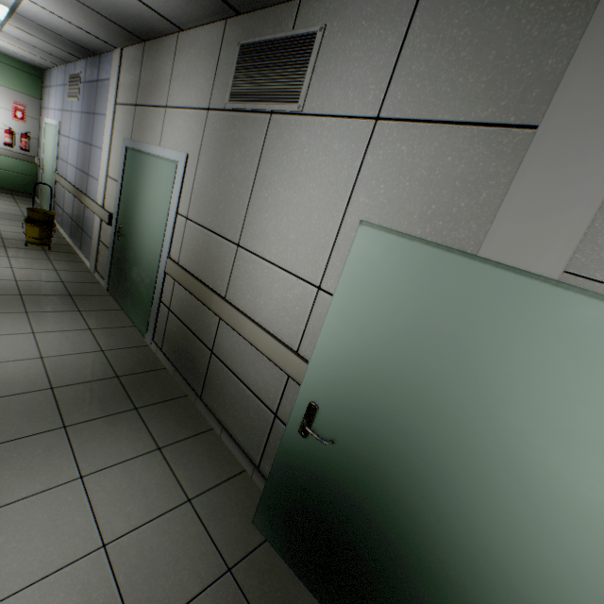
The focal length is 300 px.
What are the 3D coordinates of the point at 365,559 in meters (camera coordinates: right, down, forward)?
(0.32, 1.29, 1.52)

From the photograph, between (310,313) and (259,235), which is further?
(259,235)

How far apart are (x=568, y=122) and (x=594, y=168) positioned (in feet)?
0.66

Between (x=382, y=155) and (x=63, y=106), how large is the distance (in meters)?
8.01

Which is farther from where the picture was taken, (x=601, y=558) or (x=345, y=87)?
(x=345, y=87)

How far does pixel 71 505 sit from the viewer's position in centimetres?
180

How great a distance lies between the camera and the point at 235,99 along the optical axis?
246cm

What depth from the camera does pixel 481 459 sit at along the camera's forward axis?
1.19 m

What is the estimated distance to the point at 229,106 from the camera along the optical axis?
2.52 m

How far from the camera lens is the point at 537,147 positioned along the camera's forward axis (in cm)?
117

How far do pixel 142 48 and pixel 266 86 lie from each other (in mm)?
2736

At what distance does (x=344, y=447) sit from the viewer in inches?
61.4

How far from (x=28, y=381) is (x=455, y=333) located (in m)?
3.27

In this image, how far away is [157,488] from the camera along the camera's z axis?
2057 millimetres

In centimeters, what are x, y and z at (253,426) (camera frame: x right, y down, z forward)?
(-38, 98, 238)

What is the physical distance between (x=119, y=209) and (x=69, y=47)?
314cm

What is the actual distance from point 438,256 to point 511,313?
342 millimetres

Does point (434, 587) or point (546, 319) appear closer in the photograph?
point (546, 319)

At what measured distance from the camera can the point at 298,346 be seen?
2.05 meters

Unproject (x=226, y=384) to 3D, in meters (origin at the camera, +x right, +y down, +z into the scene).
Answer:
(-0.65, 0.71, 2.60)

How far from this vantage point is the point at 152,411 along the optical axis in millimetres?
2680

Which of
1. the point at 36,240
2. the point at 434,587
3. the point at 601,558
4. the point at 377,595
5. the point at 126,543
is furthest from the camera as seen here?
the point at 36,240

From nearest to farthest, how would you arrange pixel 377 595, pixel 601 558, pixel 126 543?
pixel 601 558 < pixel 377 595 < pixel 126 543
